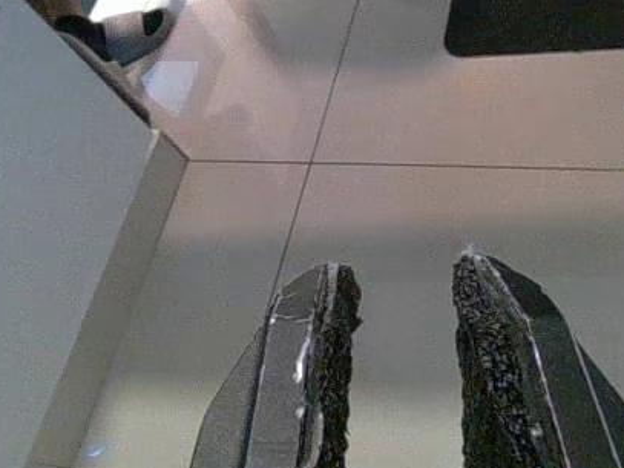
distance from camera to the spot at [305, 189] in cm? Answer in a sentence. -> The distance between the lens and the spot at [305, 189] is 105.6 cm.
Distance of the spot at [623, 118] from the lens in cm? Answer in a sentence. -> The image puts the spot at [623, 118] at a depth of 90.5 cm.
What depth does the camera see the spot at [595, 137] at in cm? Answer in a sentence. -> The z-distance from the camera to the spot at [595, 137] is 90.9 cm.
How far back from the lens is the spot at [39, 445] in cm? Answer in a sentence. -> By my estimate, the spot at [39, 445] is 94.9 cm from the camera.
whats closer to the camera the spot at [578, 399] or the spot at [120, 105]
Answer in a sentence. -> Weighing the spot at [578, 399] against the spot at [120, 105] for camera distance, the nearer is the spot at [578, 399].
In this picture, how far from the camera is the spot at [411, 209] in cm? Use a full sentence. -> The distance between the camera and the spot at [411, 209] comes out to 96.6 cm.
